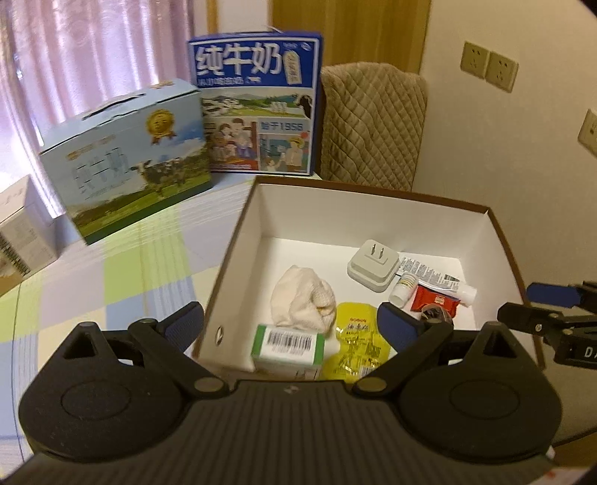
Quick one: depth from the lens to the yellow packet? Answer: 12.2 inches
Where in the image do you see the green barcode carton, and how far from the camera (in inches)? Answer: [287, 347], 8.0 inches
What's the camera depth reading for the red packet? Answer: 13.2 inches
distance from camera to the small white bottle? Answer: 13.7 inches
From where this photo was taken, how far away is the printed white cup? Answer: not in the image
